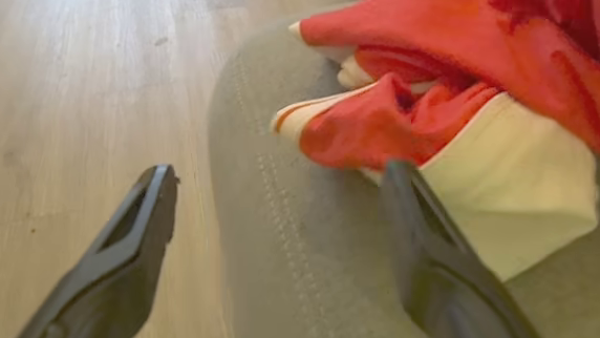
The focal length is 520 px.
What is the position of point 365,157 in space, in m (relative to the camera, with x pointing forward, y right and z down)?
(0.201, 0.025, -0.004)

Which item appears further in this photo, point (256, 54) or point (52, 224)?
point (52, 224)

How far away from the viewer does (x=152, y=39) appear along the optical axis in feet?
3.745

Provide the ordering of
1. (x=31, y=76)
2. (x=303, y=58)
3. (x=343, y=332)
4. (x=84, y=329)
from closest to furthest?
(x=84, y=329) → (x=343, y=332) → (x=303, y=58) → (x=31, y=76)

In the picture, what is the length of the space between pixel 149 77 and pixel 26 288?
1.607ft

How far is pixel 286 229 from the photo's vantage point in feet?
0.933

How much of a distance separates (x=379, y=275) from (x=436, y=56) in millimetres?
103

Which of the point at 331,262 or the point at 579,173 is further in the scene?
the point at 331,262

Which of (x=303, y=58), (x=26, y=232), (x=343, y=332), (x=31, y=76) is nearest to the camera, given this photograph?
(x=343, y=332)

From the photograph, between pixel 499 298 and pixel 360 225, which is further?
pixel 360 225

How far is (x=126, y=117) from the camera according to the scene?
3.066ft

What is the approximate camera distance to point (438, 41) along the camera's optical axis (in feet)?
0.796

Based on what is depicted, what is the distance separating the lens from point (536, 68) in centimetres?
22.1

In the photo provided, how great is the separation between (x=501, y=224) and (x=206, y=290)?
0.525 metres

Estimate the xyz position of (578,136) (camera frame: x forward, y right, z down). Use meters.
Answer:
(0.210, 0.110, -0.013)

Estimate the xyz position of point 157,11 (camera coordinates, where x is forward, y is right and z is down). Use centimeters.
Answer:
(124.8, -35.6, -39.2)

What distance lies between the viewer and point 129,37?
1152 millimetres

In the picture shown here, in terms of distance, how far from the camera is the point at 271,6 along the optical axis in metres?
1.236

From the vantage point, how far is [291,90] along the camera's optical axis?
0.357m

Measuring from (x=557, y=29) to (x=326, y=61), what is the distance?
0.168 metres

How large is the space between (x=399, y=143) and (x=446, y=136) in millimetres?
20

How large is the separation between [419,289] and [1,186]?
2.850 feet

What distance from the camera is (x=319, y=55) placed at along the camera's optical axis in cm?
37.2
